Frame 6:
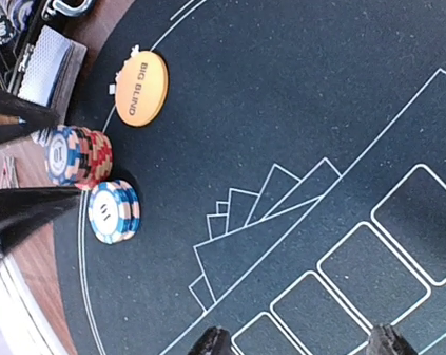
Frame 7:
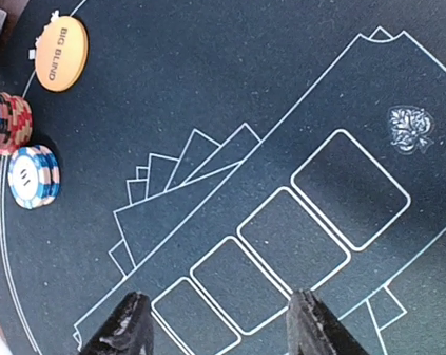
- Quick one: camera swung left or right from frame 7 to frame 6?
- Left
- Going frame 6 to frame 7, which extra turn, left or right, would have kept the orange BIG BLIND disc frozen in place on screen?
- Left
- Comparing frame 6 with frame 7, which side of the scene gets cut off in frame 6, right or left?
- Right
